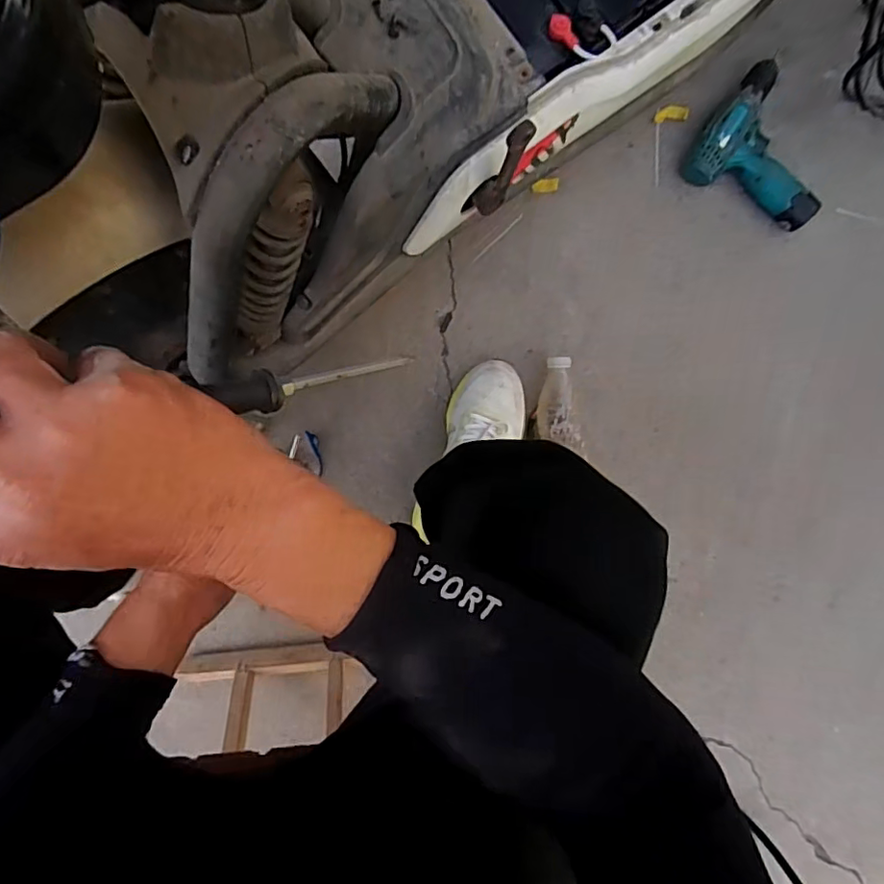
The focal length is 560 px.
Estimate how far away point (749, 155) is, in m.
0.742
